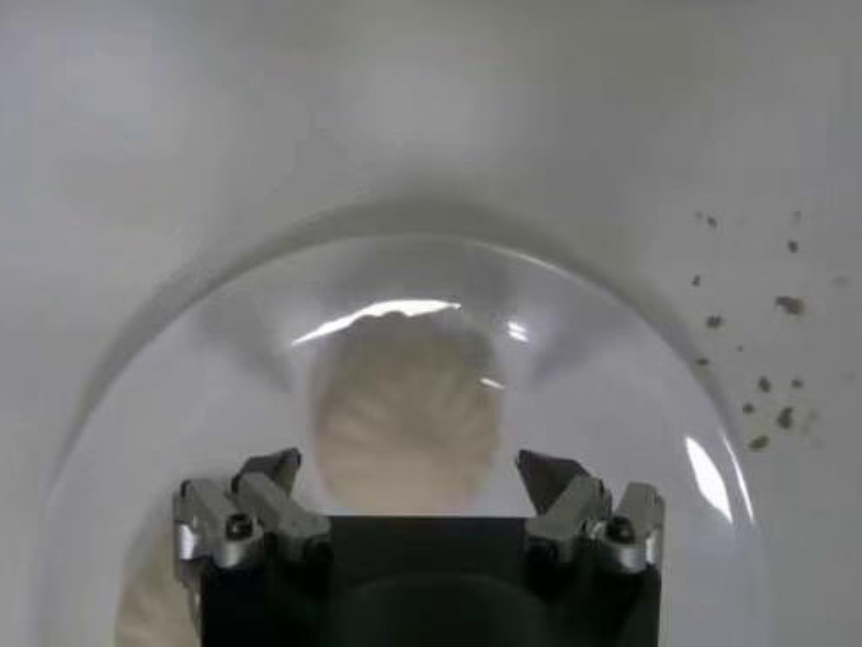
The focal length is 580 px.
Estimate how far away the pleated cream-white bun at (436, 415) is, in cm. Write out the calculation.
True size ≈ 8.3 cm
Edge pixels: (316, 410), (501, 419)
Size in the image = √((501 - 316)² + (419 - 410)²) = 185 px
Depth = focal length · true size / size in the image = 580 · 8.3 / 185 = 26.0 cm
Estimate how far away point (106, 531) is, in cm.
24.2
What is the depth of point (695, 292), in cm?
27.1
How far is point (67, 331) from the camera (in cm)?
25.2
